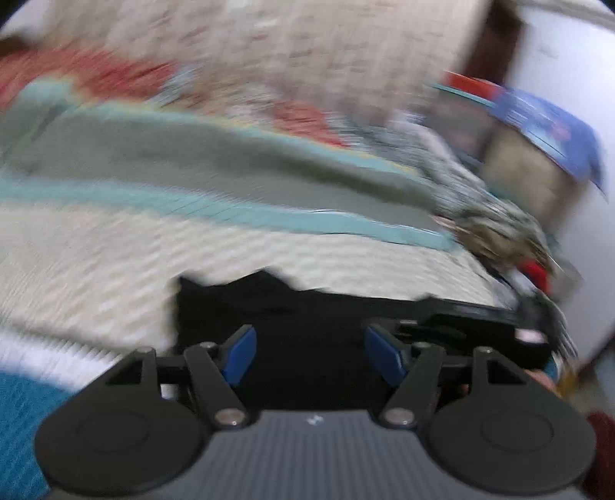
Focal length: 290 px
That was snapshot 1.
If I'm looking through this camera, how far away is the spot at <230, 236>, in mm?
460 mm
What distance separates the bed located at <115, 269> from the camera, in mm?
303 mm
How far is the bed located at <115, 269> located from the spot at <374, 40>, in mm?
1538 mm
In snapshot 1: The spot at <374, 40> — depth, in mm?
1129 mm
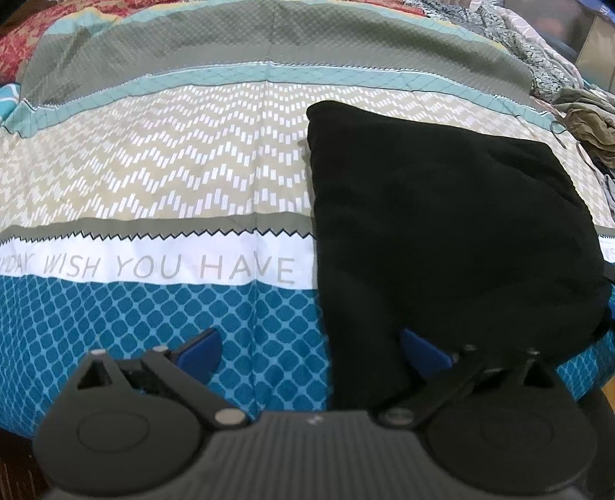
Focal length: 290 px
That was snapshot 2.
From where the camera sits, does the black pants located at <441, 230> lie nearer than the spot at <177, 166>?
yes
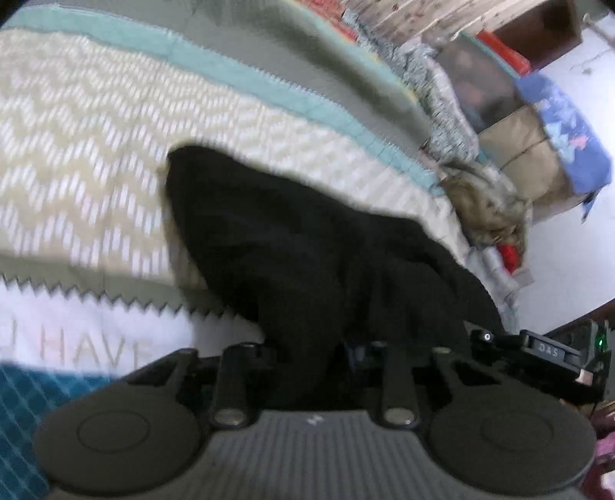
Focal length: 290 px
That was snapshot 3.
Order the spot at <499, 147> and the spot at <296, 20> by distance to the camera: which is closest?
the spot at <296, 20>
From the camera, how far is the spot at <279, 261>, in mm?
148 mm
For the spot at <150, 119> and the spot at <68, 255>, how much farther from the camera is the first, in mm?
82 mm
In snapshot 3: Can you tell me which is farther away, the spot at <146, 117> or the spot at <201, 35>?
the spot at <201, 35>
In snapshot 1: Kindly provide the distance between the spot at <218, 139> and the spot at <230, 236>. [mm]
307 mm
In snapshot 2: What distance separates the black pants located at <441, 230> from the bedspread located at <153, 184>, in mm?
236 mm
